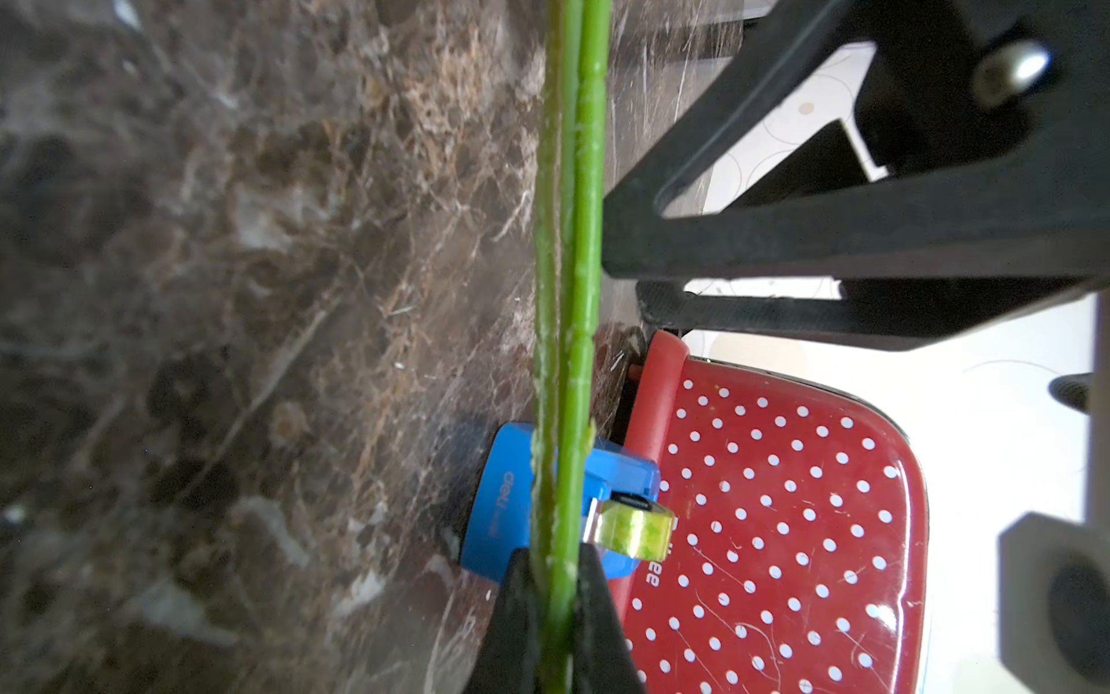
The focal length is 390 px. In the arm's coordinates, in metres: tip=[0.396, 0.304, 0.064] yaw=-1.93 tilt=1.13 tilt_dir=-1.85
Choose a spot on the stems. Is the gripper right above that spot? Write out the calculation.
Stems: pixel (578, 297)
Going straight down, the gripper lands at: (412, 499)
Error right in the picture ≈ 0.005 m
Error up in the picture ≈ 0.063 m
Picture right, in the arm's axes = (cos(yaw), sin(yaw)) = (cos(-1.93), sin(-1.93)) = (-0.352, -0.936)
Picture up, in the arm's axes = (-sin(yaw), cos(yaw)) = (0.936, -0.352)
Move = error right × picture right + error up × picture up = 0.005 × (-0.352, -0.936) + 0.063 × (0.936, -0.352) = (0.057, -0.027) m
Goal = tip + move = (0.396, 0.304) + (0.057, -0.027) = (0.453, 0.277) m
Distance to move = √(0.057² + (-0.027)²) = 0.063 m
Lined up (within 0.02 m)? 0.063 ≥ 0.02, so no
